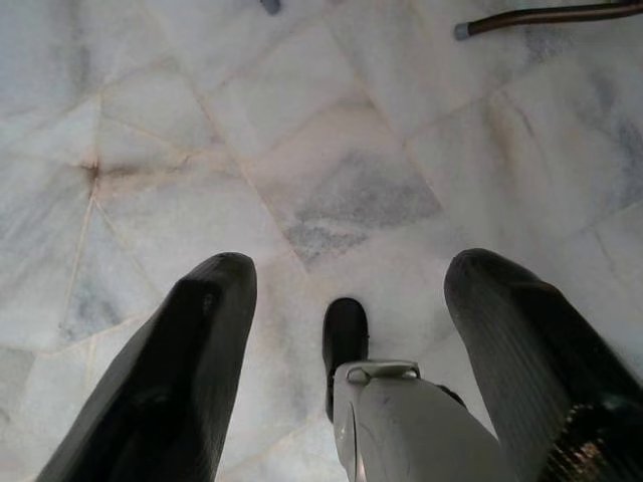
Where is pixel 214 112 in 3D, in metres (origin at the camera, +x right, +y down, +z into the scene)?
(-0.192, -0.228, 0.713)

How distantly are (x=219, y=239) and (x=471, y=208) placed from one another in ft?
1.398

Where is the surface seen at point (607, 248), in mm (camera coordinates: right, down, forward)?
(470, 9, 674)

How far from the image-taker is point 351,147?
2.300ft

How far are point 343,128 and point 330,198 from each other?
0.414 feet

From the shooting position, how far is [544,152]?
696 mm

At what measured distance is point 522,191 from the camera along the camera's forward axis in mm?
687

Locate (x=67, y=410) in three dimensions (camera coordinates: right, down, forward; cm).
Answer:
(-42.0, 27.4, 66.7)

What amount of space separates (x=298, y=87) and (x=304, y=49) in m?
0.073

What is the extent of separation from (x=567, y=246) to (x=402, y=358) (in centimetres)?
33.2

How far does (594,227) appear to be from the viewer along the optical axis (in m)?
0.678

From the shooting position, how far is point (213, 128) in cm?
71.0

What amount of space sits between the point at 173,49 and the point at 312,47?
0.251 meters

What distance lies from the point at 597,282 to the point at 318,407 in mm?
499

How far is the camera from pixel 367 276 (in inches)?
26.58

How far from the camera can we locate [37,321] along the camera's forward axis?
0.681 m

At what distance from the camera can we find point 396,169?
0.695 m

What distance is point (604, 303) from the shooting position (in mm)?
664
